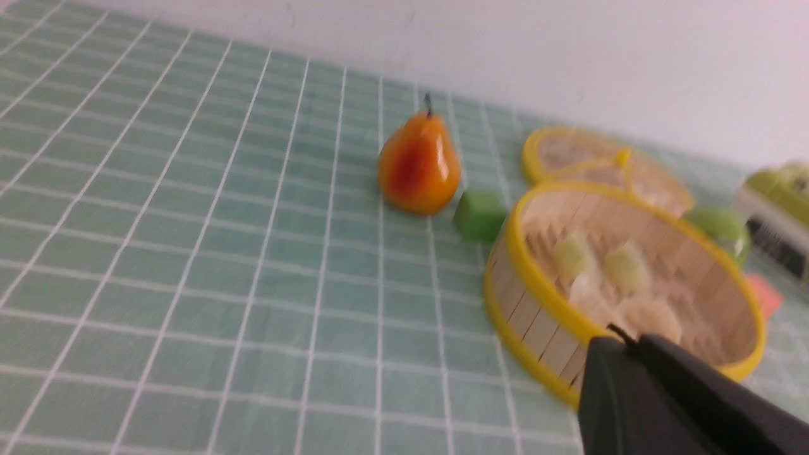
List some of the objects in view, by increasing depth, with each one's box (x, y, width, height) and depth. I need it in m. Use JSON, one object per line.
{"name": "round yellow-rimmed basket", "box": [483, 181, 282, 227], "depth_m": 0.425}
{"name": "beige round object", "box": [568, 273, 52, 54], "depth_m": 0.438}
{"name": "beige round object", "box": [617, 294, 66, 49], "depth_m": 0.457}
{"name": "pale green object", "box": [552, 231, 46, 51], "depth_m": 0.488}
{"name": "pale green object", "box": [602, 240, 50, 54], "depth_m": 0.501}
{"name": "orange pear", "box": [377, 94, 84, 121], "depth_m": 0.511}
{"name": "green block", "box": [453, 190, 55, 52], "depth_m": 0.526}
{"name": "green fruit", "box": [683, 208, 68, 57], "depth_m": 0.560}
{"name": "pink block", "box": [747, 274, 36, 46], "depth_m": 0.572}
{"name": "round yellow-rimmed basket", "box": [523, 126, 171, 90], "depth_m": 0.677}

